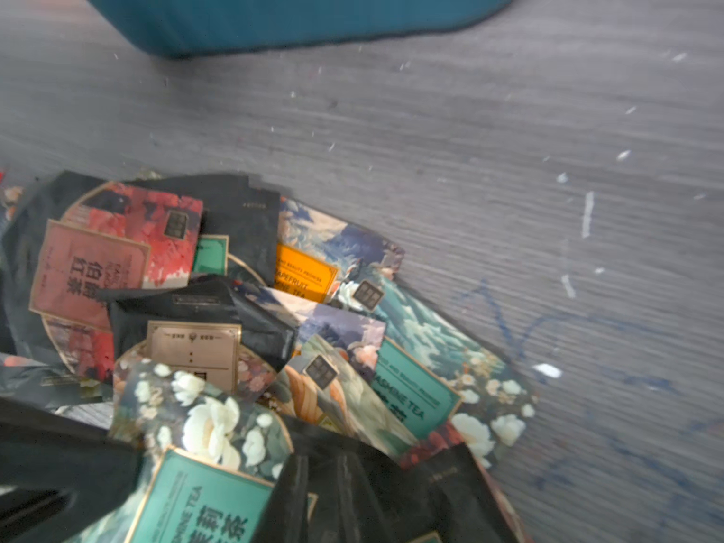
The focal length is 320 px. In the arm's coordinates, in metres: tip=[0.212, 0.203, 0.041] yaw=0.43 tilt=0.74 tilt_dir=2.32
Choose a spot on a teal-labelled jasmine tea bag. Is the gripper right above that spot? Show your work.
Teal-labelled jasmine tea bag: pixel (194, 497)
Where the gripper would land: (333, 468)
Gap right in the picture ~ -0.037 m
Gap up in the picture ~ -0.007 m
Picture right, in the arm's axes = (cos(yaw), sin(yaw)) = (cos(0.43), sin(0.43)) = (0.909, 0.417)
Picture up, in the arm's axes = (-sin(yaw), cos(yaw)) = (-0.417, 0.909)
Move = gap right * picture right + gap up * picture up = -0.037 * (0.909, 0.417) + (-0.007) * (-0.417, 0.909) = (-0.031, -0.022) m
Target = tip + move = (0.212, 0.203) + (-0.031, -0.022) = (0.181, 0.181) m
Distance to move = sqrt((-0.031)**2 + (-0.022)**2) = 0.038 m
Lined up (within 0.02 m)? 0.038 >= 0.02, so no
